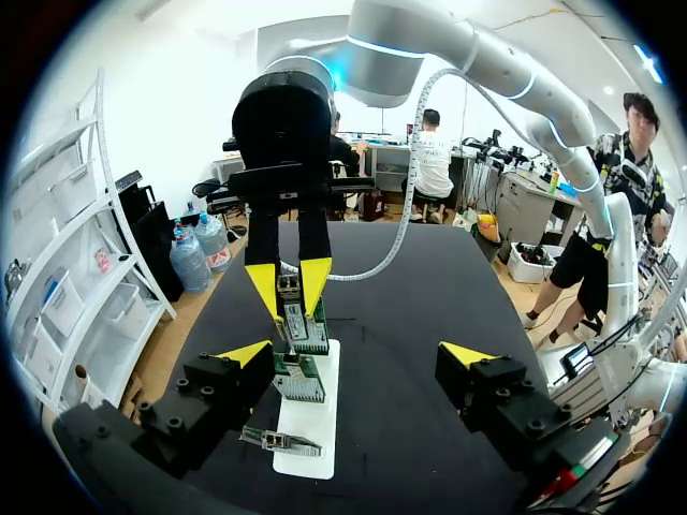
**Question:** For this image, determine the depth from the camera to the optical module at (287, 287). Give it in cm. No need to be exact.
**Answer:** 14 cm

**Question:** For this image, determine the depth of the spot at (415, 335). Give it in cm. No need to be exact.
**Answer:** 37 cm

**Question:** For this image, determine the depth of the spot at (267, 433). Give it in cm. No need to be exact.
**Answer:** 12 cm

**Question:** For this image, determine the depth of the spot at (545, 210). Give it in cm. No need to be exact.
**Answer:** 138 cm

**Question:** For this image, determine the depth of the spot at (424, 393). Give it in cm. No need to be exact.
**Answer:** 29 cm

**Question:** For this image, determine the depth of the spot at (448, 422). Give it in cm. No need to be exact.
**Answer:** 24 cm

